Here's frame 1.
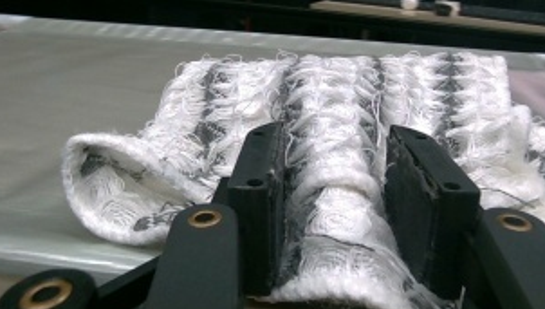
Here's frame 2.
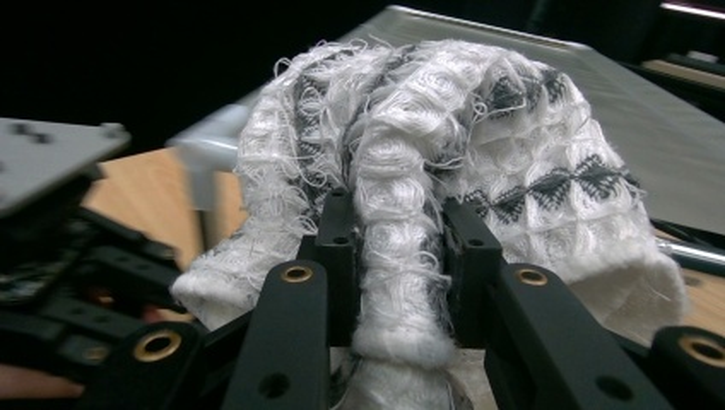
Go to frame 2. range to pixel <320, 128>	0.11 meters
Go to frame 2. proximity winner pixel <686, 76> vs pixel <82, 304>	Pixel <82, 304>
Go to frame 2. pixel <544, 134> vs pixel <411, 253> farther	Pixel <544, 134>
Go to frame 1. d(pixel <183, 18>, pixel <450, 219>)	1.62 meters
